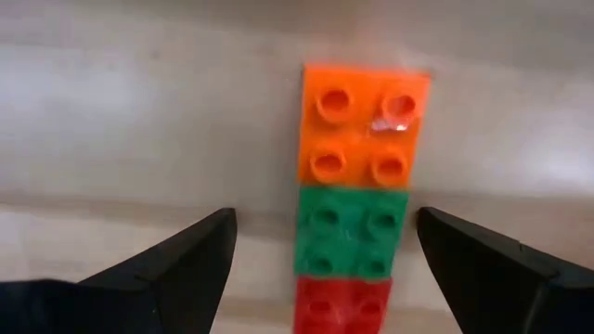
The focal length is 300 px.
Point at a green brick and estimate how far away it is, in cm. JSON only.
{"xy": [351, 219], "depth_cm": 8.6}
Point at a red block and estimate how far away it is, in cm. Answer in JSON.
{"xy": [341, 304], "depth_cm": 10.0}
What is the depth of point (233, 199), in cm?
10.6
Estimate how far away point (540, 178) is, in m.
0.103
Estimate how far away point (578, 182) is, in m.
0.104
